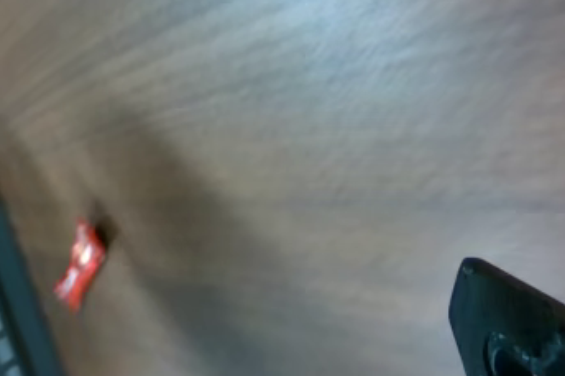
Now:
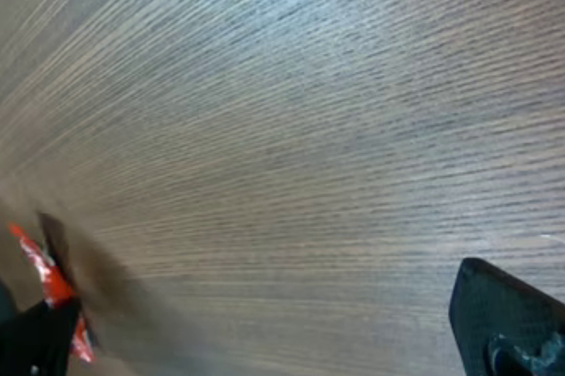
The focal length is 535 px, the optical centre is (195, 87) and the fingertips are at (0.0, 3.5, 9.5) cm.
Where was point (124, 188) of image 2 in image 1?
[178, 190]
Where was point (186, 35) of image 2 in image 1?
[283, 62]
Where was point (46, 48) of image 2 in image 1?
[132, 40]
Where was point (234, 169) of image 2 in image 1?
[298, 198]
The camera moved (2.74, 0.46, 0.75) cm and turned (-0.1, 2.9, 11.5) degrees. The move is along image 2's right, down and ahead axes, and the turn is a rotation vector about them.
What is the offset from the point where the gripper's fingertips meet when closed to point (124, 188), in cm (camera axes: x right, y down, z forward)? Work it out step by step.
Same point in image 1: (178, 190)
Lens distortion: small
With the camera's turn undone = (178, 190) rotated by (0.1, -2.9, -11.5) degrees = (172, 193)
Disparity in x = 172 - 124 = 48 px
Pixels from centre = 172 - 195 = -23 px
Depth = (focal length · move right - pixels from centre · move ahead) / disparity = (535 · 2.74 - (-23) · 0.75) / 48 = (1465.9 - (-17.25)) / 48 = 1483.15 / 48 = 30.9 cm
Right of the camera = (x - centre x) · depth / focal length = (124 - 195) · 30.9 / 535 = -4.1 cm
Down from the camera = (y - centre y) · depth / focal length = (188 - 87) · 30.9 / 535 = 5.8 cm
From the fingertips = (right, down, depth) - fingertips = (-4.1, 5.8, 30.9) - (0.0, 3.5, 9.5) = (-4.1, 2.3, 21.4) cm
Between the fingers? no
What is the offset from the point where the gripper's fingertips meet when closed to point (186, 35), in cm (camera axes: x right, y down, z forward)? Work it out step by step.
Same point in image 1: (283, 62)
Lens distortion: small
With the camera's turn undone = (283, 62) rotated by (0.1, -2.9, -11.5) degrees = (249, 47)
Disparity in x = 249 - 186 = 63 px
Pixels from centre = 249 - 195 = 54 px
Depth = (focal length · move right - pixels from centre · move ahead) / disparity = (535 · 2.74 - 54 · 0.75) / 63 = (1465.9 - 40.5) / 63 = 1425.4 / 63 = 22.6 cm
Right of the camera = (x - centre x) · depth / focal length = (186 - 195) · 22.6 / 535 = -0.4 cm
Down from the camera = (y - centre y) · depth / focal length = (35 - 87) · 22.6 / 535 = -2.2 cm
From the fingertips = (right, down, depth) - fingertips = (-0.4, -2.2, 22.6) - (0.0, 3.5, 9.5) = (-0.4, -5.7, 13.1) cm
Between the fingers? no
